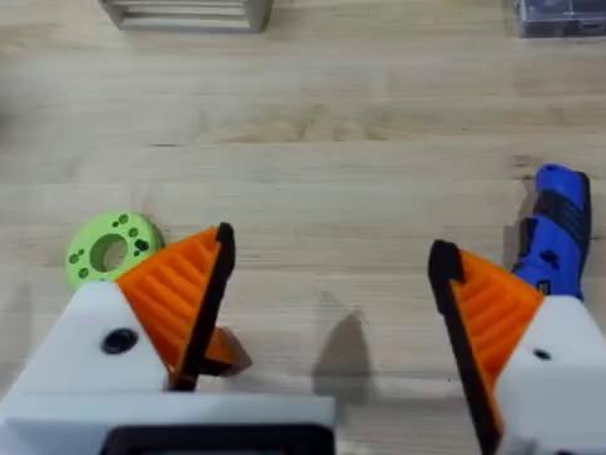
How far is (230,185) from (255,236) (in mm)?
64

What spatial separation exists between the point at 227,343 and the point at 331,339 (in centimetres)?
9.1

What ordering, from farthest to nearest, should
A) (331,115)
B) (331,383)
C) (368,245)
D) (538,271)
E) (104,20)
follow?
(104,20)
(331,115)
(368,245)
(331,383)
(538,271)

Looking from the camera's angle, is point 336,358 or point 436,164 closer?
point 336,358

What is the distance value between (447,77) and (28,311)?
0.48 meters

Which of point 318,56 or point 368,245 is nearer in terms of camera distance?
point 368,245

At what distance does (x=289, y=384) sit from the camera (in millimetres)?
392

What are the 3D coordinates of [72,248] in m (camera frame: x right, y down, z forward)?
(-0.220, 0.020, 0.454)

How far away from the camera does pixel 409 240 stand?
0.42 m

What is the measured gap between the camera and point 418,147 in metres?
0.45

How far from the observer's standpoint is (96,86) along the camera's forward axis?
21.56 inches

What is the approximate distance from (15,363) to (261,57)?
394 millimetres

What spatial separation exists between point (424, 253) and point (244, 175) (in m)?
0.20

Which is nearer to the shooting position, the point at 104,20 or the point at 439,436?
the point at 439,436

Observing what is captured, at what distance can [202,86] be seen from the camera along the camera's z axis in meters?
0.52

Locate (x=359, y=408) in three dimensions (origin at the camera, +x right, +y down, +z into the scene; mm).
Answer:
(46, 147, 375)

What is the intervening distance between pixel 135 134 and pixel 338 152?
0.23 meters

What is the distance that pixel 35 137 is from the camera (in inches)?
21.10

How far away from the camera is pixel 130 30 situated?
571 millimetres

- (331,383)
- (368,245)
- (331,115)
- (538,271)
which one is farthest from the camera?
(331,115)

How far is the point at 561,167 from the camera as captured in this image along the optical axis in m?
0.38

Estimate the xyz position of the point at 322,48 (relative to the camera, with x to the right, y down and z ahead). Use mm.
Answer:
(22, -199, 511)

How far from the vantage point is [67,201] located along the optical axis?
19.56 inches
